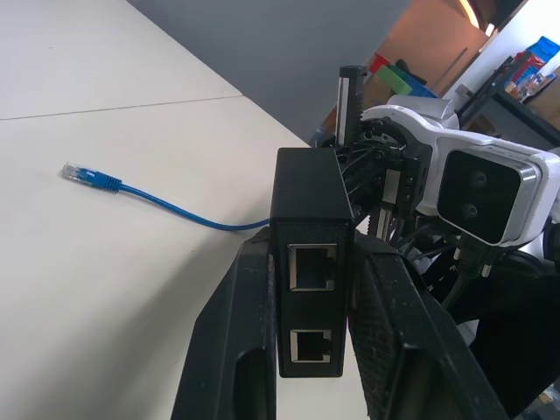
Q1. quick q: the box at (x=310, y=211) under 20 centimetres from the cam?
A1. yep

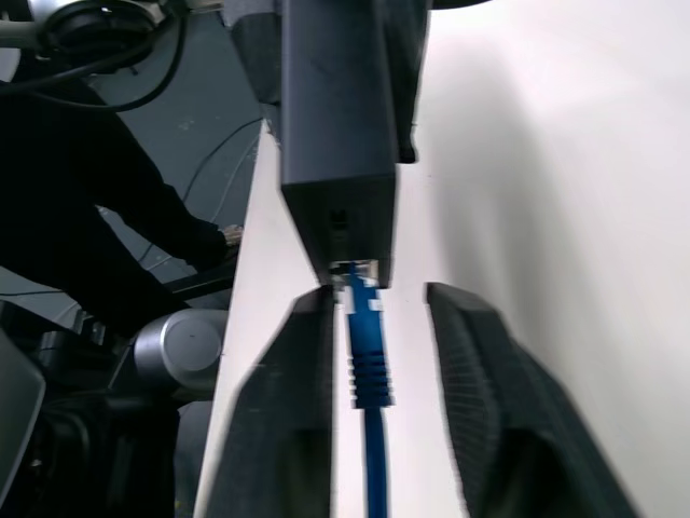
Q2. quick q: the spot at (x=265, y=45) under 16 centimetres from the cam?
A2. yep

